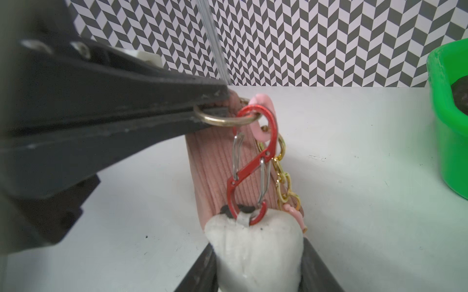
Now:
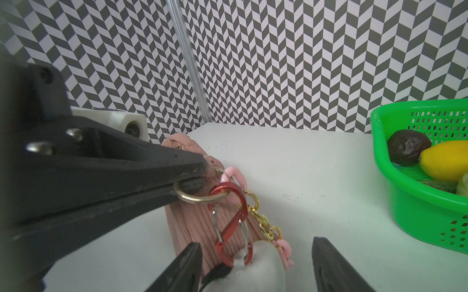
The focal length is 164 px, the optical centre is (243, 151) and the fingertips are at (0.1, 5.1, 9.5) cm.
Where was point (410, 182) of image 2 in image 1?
out of view
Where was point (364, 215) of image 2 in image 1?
[405, 176]
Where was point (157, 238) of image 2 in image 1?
[184, 193]
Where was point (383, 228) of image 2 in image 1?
[428, 190]
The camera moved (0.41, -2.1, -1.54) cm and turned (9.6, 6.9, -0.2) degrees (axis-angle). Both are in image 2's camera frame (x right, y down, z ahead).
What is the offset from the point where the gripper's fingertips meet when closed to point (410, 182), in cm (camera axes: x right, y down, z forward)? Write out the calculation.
Same point in image 1: out of view, so can't triangulate
Depth by eye ≈ 15.9 cm
Right of the camera ≈ 16.2 cm
Down from the camera ≈ 2.8 cm
From the fingertips = (right, down, depth) - fingertips = (16.2, 2.8, 15.9) - (0.1, 5.1, 9.5) = (16.1, -2.3, 6.4) cm
Between the fingers? no
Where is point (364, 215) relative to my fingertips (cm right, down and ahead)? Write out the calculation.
Same point in image 1: (405, 176)
Lens distortion: small, but non-square pixels can throw off triangulation
Depth by eye ≈ 24.2 cm
Right of the camera ≈ 17.7 cm
Down from the camera ≈ 8.8 cm
From the fingertips = (right, down, depth) - fingertips = (17.7, 8.8, 24.2) - (0.1, 5.1, 9.5) = (17.6, 3.7, 14.7) cm
Between the fingers? no
